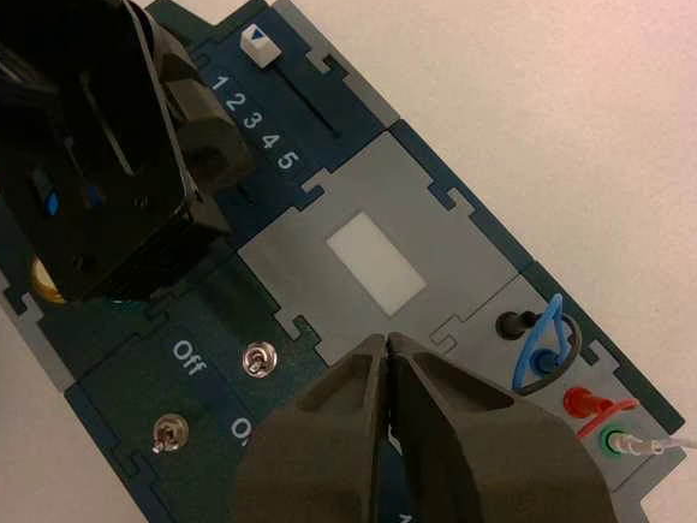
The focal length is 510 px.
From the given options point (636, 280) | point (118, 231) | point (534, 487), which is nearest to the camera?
point (534, 487)

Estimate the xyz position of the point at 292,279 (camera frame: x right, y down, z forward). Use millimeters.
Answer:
(-27, 9, 254)

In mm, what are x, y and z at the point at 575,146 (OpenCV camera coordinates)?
(156, -80, 348)

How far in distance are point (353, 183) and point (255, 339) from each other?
0.09 meters

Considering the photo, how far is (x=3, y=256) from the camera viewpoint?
26.6 centimetres

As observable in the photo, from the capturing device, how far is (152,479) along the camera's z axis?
0.786ft

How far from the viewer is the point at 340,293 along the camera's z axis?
0.823 feet

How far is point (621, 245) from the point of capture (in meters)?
0.33

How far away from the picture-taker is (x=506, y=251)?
0.25 metres

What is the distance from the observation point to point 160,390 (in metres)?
0.25

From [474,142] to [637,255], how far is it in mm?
131

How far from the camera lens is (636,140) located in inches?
13.61

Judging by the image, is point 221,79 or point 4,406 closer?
point 221,79

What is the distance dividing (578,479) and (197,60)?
10.93 inches

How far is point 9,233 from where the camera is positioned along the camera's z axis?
0.27 meters

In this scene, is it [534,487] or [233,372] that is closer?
[534,487]

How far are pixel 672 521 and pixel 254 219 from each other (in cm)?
30.1

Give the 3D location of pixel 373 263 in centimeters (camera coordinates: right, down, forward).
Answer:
(1.2, 0.1, 25.3)

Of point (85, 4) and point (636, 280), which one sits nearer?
point (85, 4)

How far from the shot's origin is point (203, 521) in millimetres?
234

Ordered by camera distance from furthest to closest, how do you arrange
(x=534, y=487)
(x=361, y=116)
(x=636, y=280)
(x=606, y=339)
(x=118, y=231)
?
(x=636, y=280) → (x=361, y=116) → (x=606, y=339) → (x=118, y=231) → (x=534, y=487)

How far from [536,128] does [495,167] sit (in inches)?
1.64

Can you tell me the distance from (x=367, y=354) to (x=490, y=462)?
53 millimetres
